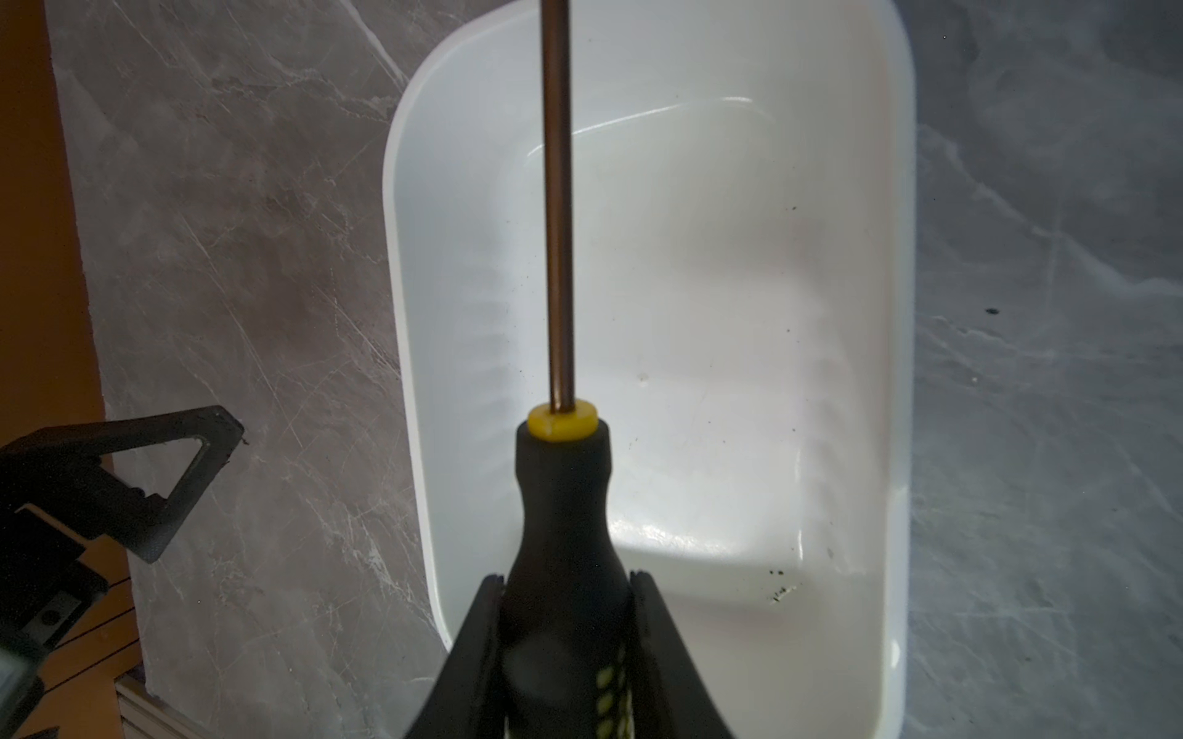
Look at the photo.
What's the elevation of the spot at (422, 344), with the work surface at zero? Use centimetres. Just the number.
6.0
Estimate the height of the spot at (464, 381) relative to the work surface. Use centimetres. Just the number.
3.9
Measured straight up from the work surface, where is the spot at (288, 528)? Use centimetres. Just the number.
0.0
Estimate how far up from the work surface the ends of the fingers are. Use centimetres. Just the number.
11.1
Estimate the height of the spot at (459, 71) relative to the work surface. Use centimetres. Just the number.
5.8
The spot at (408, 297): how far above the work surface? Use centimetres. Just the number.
6.3
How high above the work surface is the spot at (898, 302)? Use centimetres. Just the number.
6.8
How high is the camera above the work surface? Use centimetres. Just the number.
19.1
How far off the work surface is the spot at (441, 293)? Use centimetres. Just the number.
4.7
